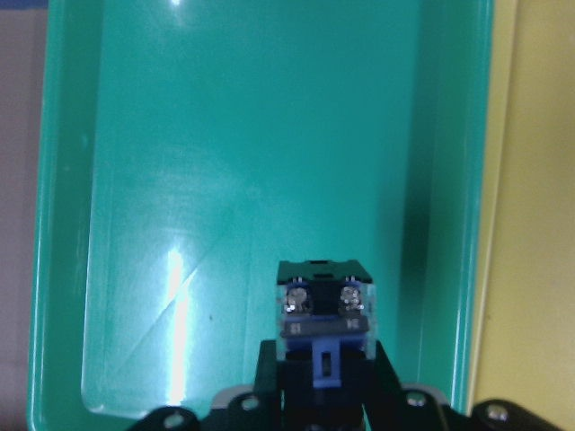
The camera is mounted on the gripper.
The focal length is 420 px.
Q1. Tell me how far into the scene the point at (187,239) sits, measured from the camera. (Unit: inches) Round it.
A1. 10 in.

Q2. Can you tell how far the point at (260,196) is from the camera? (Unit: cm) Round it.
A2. 26 cm.

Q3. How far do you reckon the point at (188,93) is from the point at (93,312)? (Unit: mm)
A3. 149 mm.

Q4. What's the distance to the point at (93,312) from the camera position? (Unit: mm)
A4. 264 mm.

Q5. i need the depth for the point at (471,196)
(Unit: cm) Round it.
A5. 22 cm.

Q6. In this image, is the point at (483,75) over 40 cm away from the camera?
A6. No.

